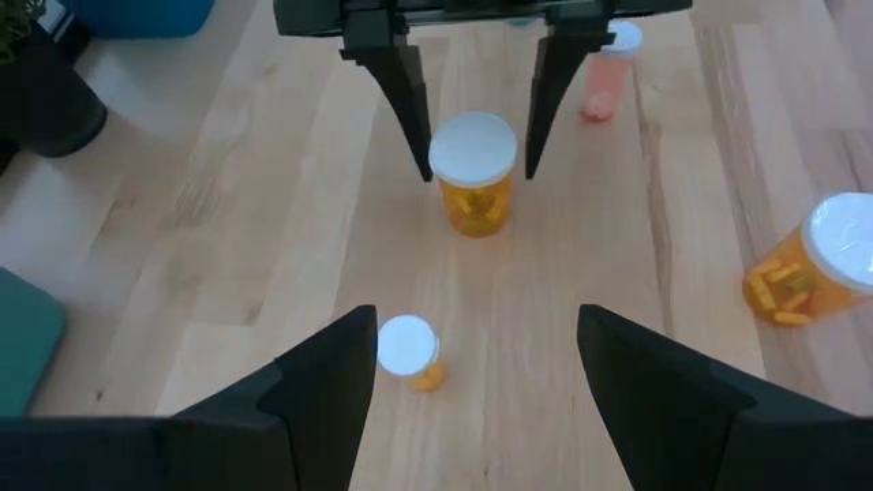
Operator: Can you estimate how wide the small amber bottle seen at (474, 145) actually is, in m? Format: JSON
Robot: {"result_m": 0.036}
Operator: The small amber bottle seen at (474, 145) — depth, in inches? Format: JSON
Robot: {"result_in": 8.9}
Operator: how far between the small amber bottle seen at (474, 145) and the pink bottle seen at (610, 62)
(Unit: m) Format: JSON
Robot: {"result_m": 0.106}
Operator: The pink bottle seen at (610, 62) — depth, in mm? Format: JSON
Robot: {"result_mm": 258}
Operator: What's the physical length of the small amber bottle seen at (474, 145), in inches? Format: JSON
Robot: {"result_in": 2.9}
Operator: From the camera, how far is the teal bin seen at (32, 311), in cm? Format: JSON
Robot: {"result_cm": 25.5}
